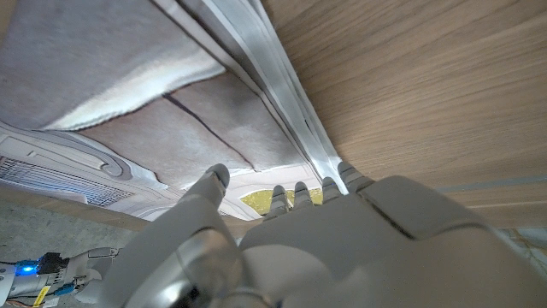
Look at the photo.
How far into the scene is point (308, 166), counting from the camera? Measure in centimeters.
Roughly 25.9 centimeters.
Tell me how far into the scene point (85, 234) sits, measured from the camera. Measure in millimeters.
Roughly 845 millimeters.
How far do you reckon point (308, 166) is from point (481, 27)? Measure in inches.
Roughly 7.1 inches.
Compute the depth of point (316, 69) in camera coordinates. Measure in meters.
Roughly 0.156 meters.
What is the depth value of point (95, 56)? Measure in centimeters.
Roughly 16.0 centimeters.
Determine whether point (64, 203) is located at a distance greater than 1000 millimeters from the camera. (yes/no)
No.
